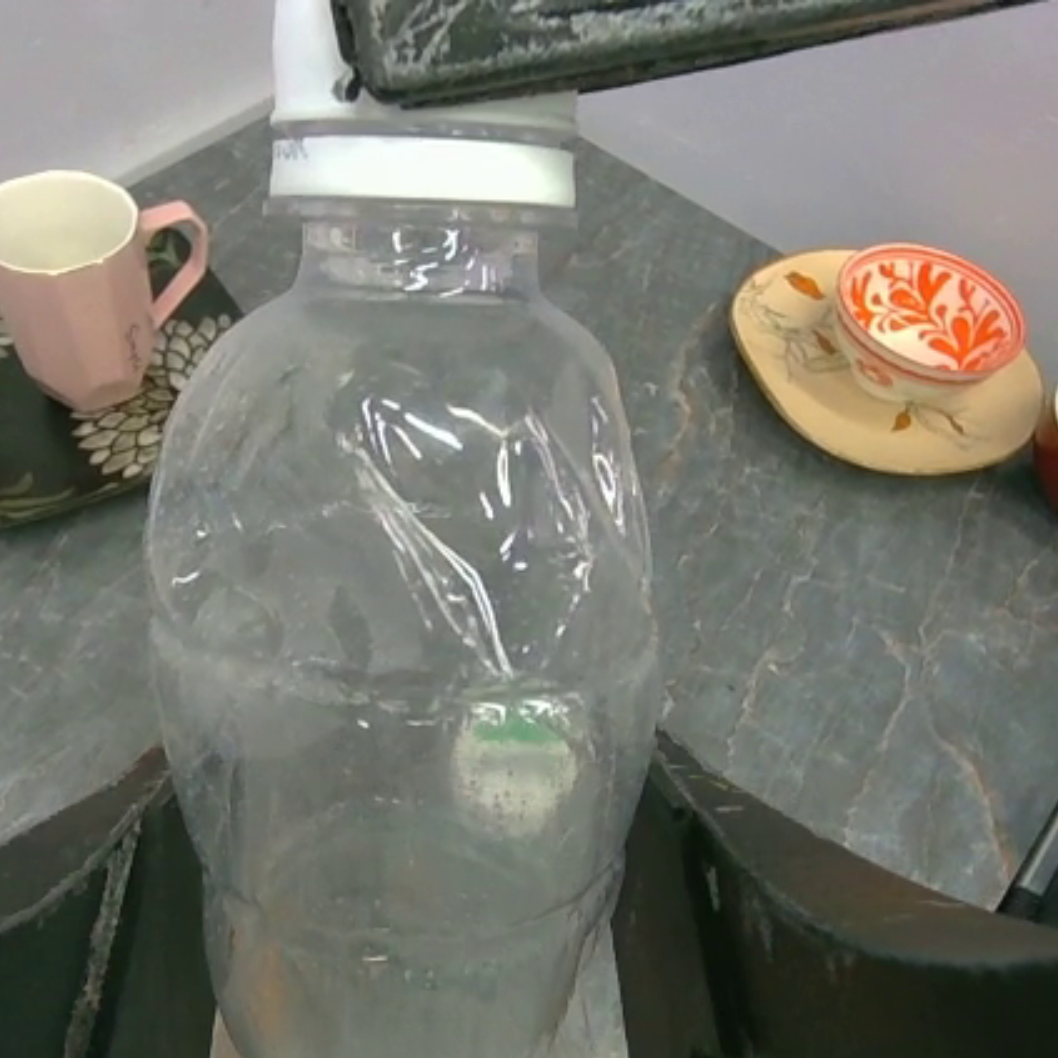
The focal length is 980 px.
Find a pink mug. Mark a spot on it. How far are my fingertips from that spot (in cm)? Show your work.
Where the fingertips would meet: pixel (426, 726), depth ≈ 14.9 cm
Pink mug: pixel (76, 278), depth ≈ 47.8 cm
Ahead = object depth − fingertip depth = 47.8 − 14.9 = 32.9 cm
Right of the fingertips ≈ -17.6 cm
Down from the fingertips ≈ -17.8 cm
Distance = √(ahead² + right² + down²) = √(32.9² + (-17.6)² + (-17.8)²) = 41.3 cm
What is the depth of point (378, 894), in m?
0.093
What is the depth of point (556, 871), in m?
0.095
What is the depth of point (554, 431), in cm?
9.4
